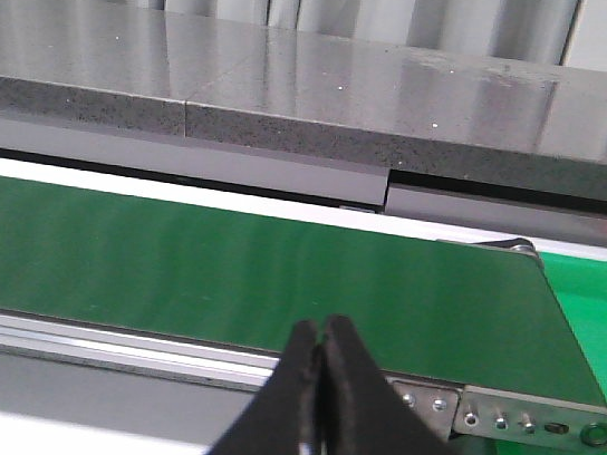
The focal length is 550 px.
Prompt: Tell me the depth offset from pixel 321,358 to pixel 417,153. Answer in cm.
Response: 46.2 cm

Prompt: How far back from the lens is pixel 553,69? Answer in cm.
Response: 103.1 cm

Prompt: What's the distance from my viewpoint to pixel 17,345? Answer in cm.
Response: 30.2 cm

